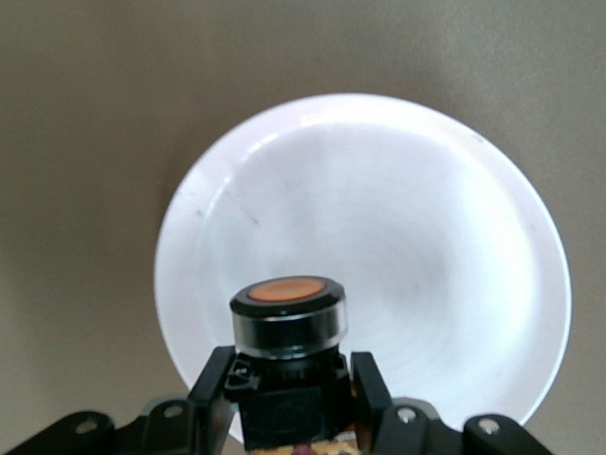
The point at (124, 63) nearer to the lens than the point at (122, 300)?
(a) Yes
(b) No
a

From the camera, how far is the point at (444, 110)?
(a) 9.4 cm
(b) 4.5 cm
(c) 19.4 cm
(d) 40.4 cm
c

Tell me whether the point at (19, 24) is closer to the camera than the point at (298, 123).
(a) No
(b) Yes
a

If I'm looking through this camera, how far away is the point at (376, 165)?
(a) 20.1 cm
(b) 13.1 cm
a

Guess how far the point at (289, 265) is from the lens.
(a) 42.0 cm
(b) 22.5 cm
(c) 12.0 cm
b

